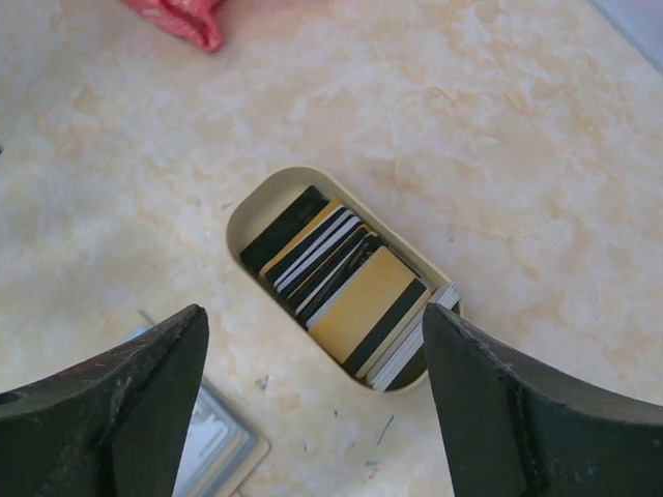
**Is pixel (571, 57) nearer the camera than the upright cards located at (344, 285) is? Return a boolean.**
false

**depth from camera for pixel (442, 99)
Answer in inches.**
16.1

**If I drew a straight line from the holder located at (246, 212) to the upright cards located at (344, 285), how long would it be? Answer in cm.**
10.0

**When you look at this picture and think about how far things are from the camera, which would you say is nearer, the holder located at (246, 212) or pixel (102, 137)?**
holder located at (246, 212)

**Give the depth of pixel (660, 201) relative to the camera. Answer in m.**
0.370

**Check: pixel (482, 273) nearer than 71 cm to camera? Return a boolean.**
true

